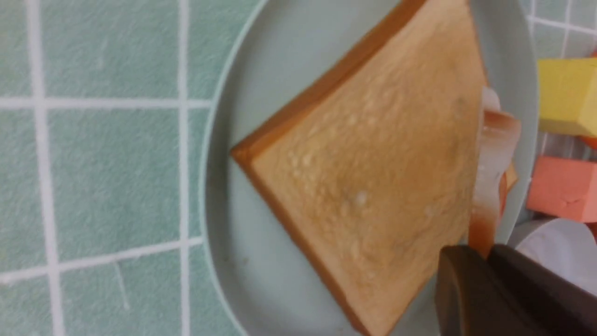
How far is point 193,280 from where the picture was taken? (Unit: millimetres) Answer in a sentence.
Seen from the camera, point 193,280 lies at a depth of 162 millimetres.
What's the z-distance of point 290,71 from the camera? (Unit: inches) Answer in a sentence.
Point 290,71 has a depth from the camera of 6.3 inches.
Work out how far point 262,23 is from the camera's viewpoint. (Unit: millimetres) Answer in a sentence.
From the lens, point 262,23 is about 148 millimetres away.
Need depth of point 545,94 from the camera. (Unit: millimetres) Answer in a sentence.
Point 545,94 appears at a camera distance of 236 millimetres.
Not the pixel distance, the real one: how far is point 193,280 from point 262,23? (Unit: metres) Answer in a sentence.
Taking depth into account, point 193,280 and point 262,23 are 0.098 metres apart.
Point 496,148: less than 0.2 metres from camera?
yes
